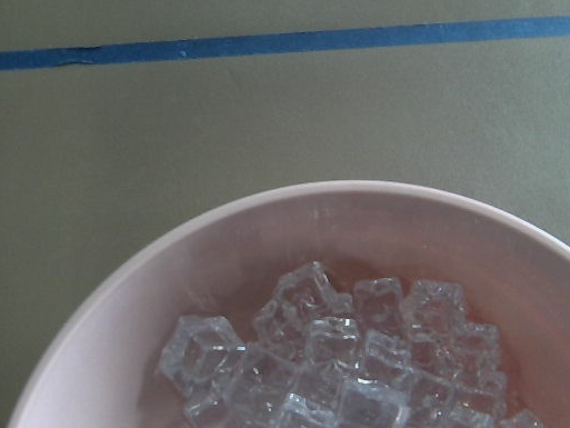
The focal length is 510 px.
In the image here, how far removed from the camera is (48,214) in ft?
0.819

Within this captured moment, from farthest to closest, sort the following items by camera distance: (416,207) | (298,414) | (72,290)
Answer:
(72,290) > (298,414) > (416,207)

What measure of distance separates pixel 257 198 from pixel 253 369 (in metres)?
0.081

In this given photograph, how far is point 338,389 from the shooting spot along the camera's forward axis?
0.192 m

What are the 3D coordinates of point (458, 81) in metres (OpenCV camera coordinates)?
(0.085, -0.065, 0.256)

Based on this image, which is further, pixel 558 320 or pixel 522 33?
pixel 522 33

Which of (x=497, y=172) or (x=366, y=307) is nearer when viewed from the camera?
(x=366, y=307)

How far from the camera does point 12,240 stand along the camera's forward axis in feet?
0.813

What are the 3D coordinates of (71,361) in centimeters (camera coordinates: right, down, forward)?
(-6.3, 4.4, 15.0)

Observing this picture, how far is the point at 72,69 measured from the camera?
0.856ft

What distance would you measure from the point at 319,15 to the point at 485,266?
15.8 cm

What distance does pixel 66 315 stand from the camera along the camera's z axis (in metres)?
0.242

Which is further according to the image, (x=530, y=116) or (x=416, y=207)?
(x=530, y=116)

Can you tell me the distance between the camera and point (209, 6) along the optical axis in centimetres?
26.5

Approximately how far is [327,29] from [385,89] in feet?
0.139

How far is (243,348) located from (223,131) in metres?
0.109

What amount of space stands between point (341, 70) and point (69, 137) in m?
0.139

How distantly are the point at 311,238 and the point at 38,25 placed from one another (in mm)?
192

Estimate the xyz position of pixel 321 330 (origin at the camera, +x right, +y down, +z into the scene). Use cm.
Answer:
(1.4, 4.6, 19.9)

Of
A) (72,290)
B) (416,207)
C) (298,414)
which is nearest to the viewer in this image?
(416,207)

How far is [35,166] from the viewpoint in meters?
0.253

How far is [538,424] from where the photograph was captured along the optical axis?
0.193 meters

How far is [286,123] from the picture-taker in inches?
10.02
